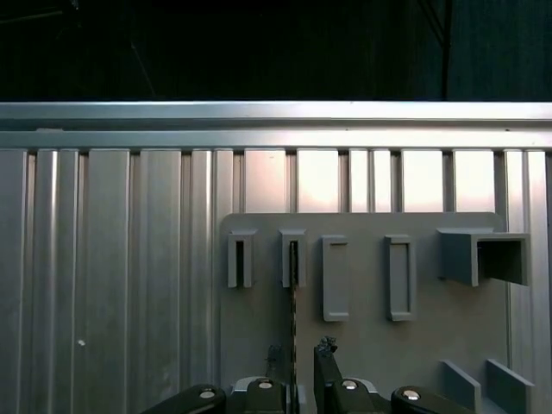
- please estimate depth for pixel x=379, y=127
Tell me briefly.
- Pixel x=379, y=127 appears at a camera distance of 0.261 metres.
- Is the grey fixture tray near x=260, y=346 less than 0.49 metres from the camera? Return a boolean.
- True
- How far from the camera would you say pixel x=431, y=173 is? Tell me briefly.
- Pixel x=431, y=173 has a depth from the camera of 0.258 metres.
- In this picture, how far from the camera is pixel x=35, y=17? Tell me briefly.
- From the viewpoint of this photo, pixel x=35, y=17 is 1.060 metres away.
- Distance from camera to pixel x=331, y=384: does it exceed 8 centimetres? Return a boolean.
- True
